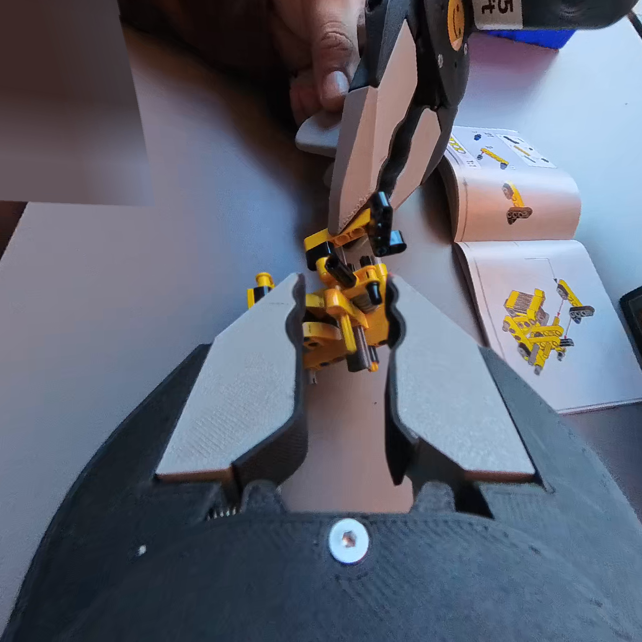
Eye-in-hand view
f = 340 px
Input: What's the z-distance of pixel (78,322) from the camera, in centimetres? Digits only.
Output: 17.8
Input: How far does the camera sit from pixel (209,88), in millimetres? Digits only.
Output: 257
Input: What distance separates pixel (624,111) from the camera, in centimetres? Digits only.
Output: 32.0
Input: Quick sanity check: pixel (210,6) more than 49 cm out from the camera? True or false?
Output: False.
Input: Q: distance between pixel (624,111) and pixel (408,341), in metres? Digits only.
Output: 0.433
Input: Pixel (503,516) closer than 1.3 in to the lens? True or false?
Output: False.
